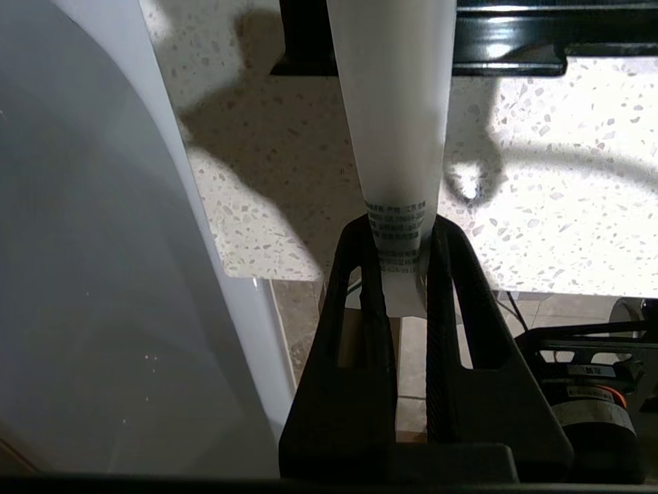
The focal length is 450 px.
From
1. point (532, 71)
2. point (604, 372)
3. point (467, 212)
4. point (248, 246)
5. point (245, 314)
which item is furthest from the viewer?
point (245, 314)

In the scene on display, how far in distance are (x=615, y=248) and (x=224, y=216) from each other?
20.0cm

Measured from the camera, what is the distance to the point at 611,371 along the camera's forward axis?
37.2 cm

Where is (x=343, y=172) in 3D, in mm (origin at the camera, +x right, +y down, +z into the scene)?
(8, -35, 210)

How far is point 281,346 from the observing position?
71.5 cm

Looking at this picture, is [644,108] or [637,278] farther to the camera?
[637,278]

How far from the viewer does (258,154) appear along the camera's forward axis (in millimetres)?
211

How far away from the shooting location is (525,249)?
0.22 m

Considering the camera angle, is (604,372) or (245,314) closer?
(604,372)

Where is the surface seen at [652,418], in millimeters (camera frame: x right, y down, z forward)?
(325, 173, 416)

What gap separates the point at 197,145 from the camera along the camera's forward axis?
0.698 ft

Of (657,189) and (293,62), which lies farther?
(657,189)

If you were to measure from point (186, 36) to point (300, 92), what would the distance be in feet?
0.16

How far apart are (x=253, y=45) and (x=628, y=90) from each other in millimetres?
148

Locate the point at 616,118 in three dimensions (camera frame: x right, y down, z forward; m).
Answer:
(0.117, -0.053, 0.172)

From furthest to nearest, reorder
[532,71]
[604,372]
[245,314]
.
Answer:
[245,314], [604,372], [532,71]

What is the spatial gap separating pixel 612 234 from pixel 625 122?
0.06 metres

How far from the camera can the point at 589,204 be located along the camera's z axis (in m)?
0.20

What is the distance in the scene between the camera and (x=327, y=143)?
202 mm

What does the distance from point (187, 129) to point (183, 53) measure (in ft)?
0.11

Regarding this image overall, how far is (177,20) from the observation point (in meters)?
0.18

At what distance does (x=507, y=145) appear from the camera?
0.616 feet

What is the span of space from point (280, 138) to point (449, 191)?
3.18 inches
